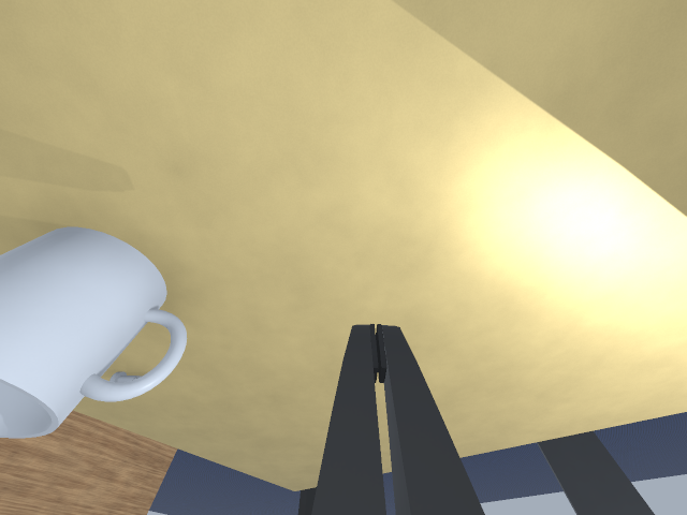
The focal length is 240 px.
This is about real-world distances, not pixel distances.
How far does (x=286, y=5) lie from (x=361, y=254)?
137mm

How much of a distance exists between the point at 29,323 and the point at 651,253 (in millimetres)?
390

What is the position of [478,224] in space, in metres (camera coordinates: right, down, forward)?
(0.093, -0.023, 0.167)

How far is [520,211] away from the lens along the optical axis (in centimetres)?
16.2

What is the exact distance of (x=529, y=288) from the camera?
200mm

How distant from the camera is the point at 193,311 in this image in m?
0.215

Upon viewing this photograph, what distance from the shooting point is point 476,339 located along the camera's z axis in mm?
237

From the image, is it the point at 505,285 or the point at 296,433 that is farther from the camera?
the point at 296,433

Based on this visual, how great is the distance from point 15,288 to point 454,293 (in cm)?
27.2

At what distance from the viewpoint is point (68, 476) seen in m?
1.005

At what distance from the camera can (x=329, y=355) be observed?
0.825 feet

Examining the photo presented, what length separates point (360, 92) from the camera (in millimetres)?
125

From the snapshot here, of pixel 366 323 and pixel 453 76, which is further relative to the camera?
pixel 366 323

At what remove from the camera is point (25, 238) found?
173 mm

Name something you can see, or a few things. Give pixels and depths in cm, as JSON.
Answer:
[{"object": "mug", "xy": [74, 325], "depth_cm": 13.2}]

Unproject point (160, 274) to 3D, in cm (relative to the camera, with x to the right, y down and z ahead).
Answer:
(-14.4, 1.3, 19.0)

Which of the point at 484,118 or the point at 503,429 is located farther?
the point at 503,429

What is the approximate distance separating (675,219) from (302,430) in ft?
1.456
